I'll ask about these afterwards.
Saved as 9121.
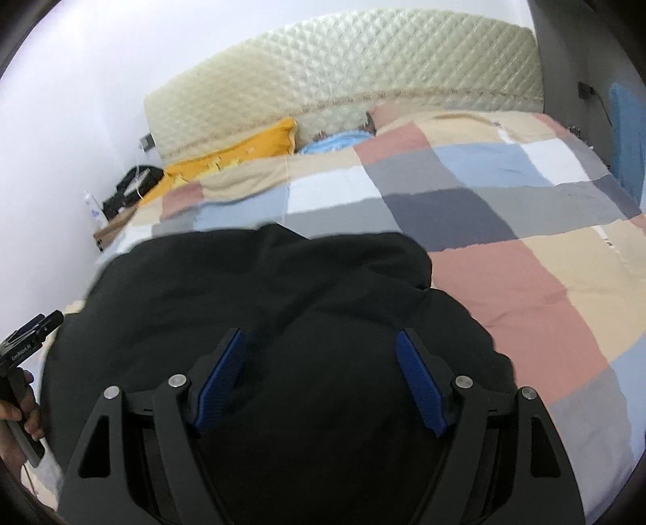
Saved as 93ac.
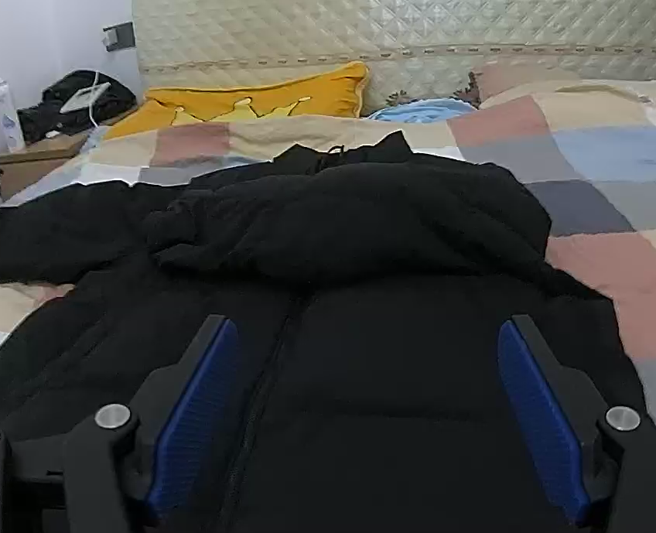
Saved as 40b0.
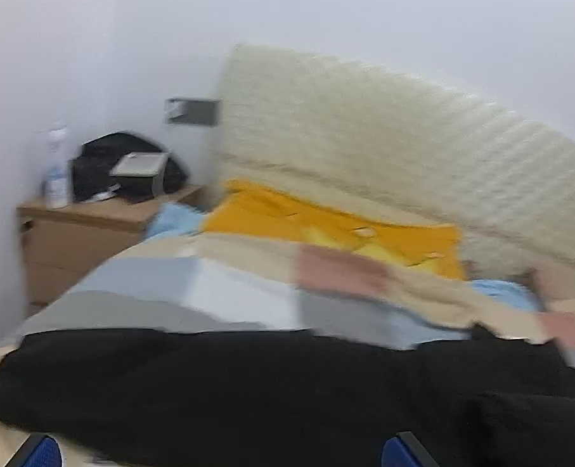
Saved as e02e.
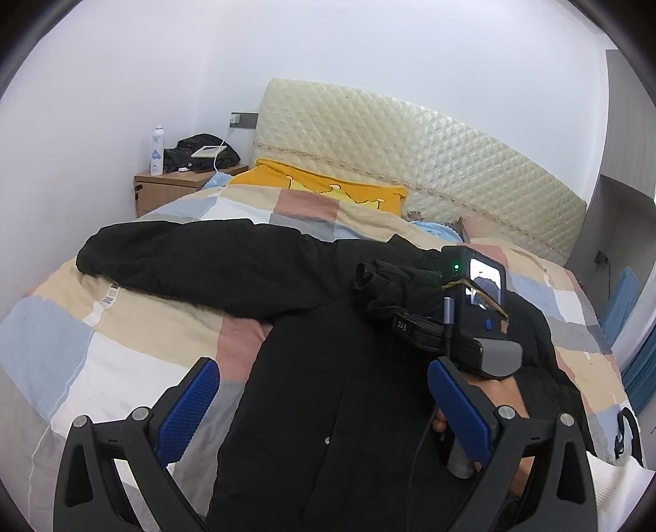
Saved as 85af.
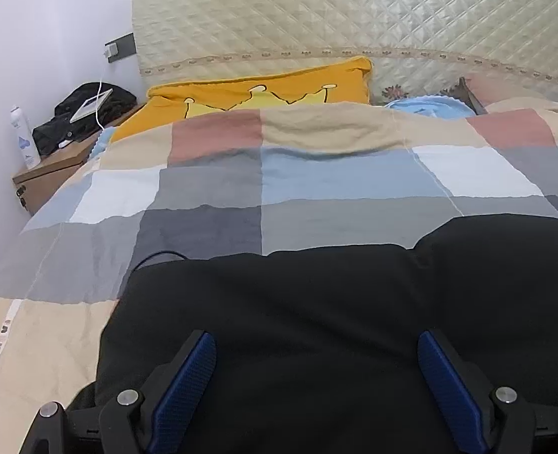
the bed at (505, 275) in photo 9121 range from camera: 9.9 inches
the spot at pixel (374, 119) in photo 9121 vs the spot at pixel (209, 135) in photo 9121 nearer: the spot at pixel (374, 119) in photo 9121
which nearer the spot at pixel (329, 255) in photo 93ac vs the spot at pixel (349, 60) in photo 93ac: the spot at pixel (329, 255) in photo 93ac
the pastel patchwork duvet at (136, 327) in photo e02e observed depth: 10.6 inches
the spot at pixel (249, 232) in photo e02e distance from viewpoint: 15.8 inches
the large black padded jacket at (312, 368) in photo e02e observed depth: 10.1 inches
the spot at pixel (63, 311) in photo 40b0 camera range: 19.9 inches
